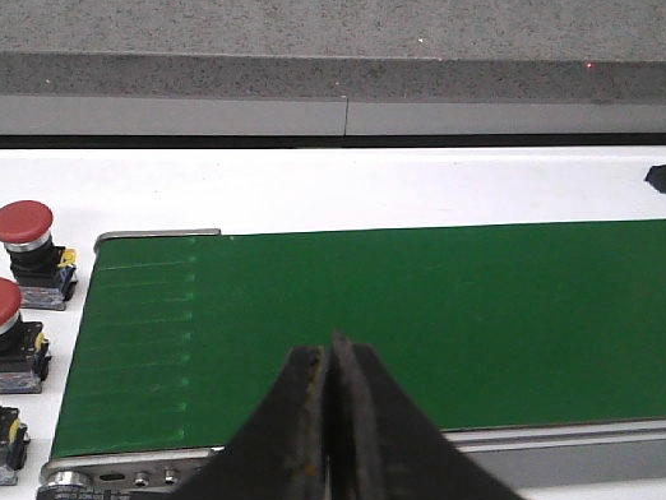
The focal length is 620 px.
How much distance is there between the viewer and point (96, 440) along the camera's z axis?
305 mm

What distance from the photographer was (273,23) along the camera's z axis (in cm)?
56.2

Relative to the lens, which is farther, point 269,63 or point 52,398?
point 269,63

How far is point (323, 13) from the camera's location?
58.3 cm

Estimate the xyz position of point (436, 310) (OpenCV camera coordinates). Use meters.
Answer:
(0.062, 0.036, 0.374)

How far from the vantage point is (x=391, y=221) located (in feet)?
1.742

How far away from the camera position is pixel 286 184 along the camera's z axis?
0.557 metres

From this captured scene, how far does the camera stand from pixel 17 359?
0.373 metres

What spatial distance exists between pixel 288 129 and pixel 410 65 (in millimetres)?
128

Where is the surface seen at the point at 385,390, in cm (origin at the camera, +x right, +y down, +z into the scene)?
(0.8, 2.1, 9.5)

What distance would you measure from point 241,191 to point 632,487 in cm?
36.2

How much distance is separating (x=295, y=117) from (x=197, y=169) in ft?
0.334

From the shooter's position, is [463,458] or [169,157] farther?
[169,157]

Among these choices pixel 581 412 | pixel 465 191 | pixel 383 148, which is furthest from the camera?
pixel 383 148

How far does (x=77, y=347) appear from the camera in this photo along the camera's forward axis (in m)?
0.344

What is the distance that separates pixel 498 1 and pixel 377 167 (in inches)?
8.36

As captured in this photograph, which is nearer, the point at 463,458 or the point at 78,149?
the point at 463,458

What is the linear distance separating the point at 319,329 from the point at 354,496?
27.8 cm

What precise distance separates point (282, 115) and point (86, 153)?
183mm

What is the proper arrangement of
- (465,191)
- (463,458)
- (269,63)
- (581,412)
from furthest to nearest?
(465,191) > (269,63) > (581,412) > (463,458)

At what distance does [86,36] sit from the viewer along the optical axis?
20.68 inches

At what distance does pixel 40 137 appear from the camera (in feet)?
1.885

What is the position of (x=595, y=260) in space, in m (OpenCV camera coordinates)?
(0.171, 0.007, 0.412)
